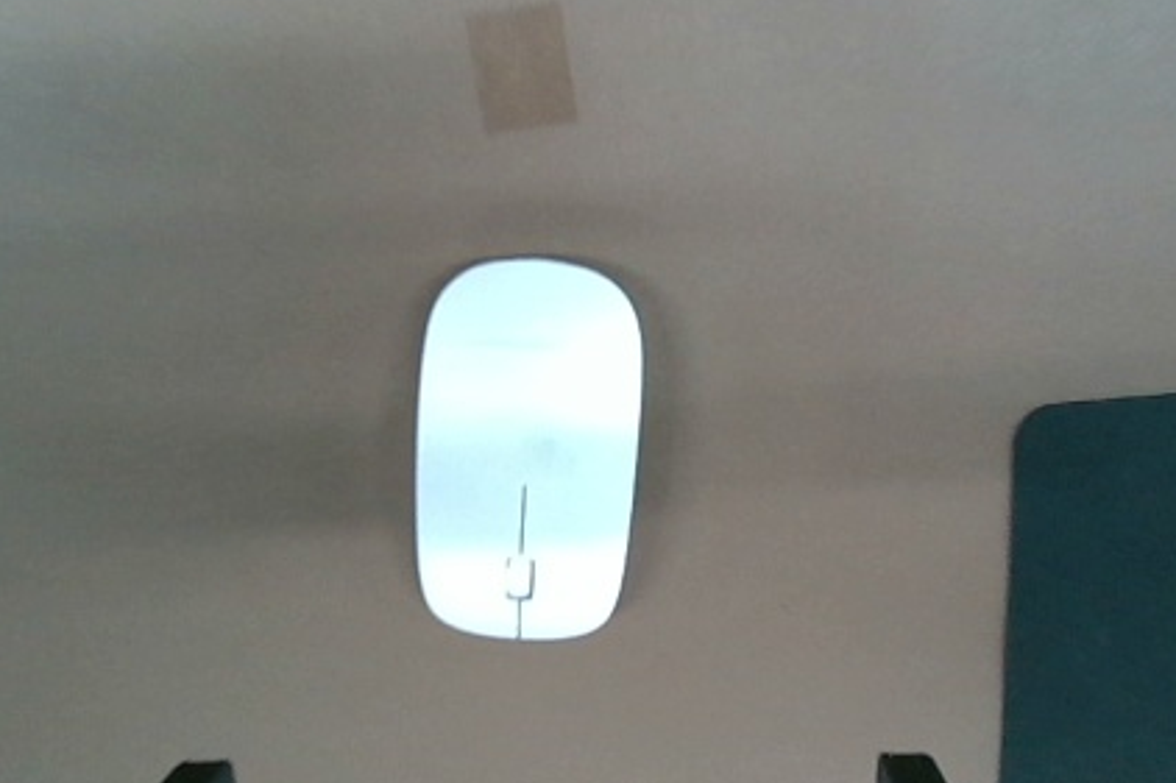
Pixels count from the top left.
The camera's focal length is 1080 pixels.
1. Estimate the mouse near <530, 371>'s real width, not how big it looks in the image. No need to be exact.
6 centimeters
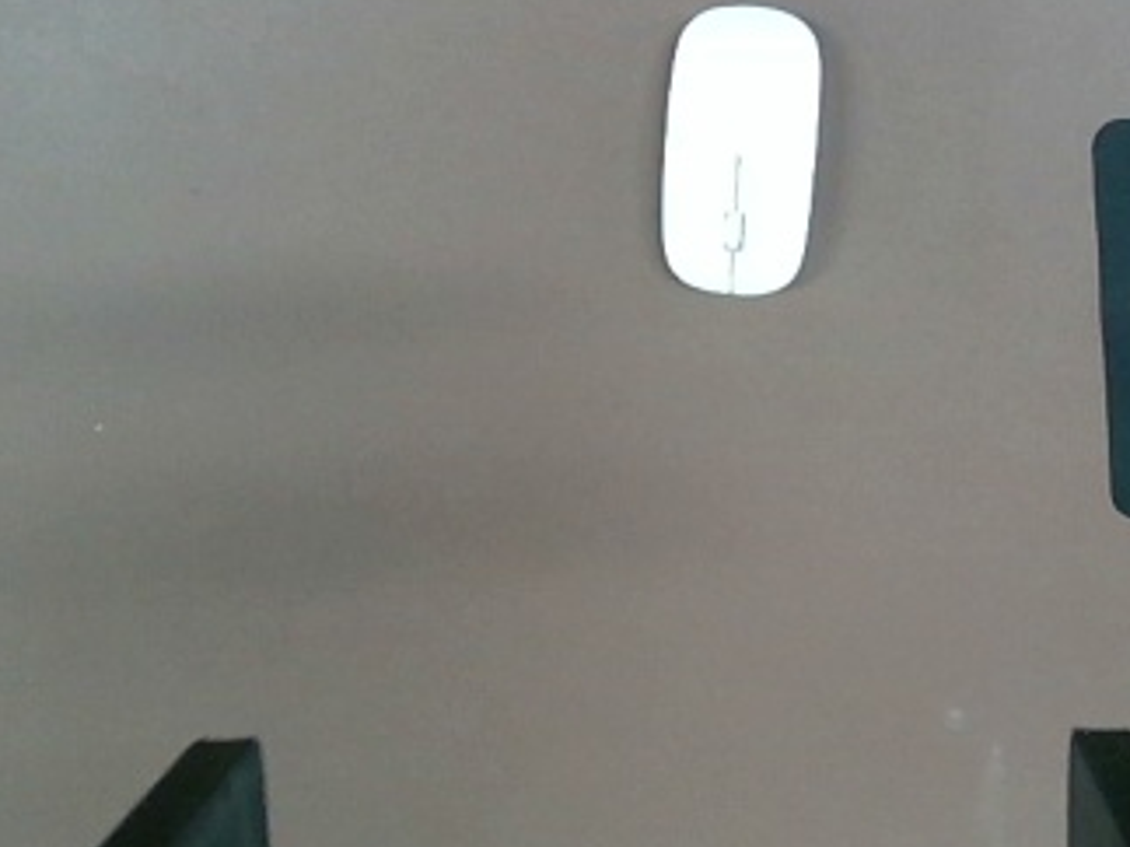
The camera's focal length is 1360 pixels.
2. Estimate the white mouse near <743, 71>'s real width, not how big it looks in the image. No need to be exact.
6 centimeters
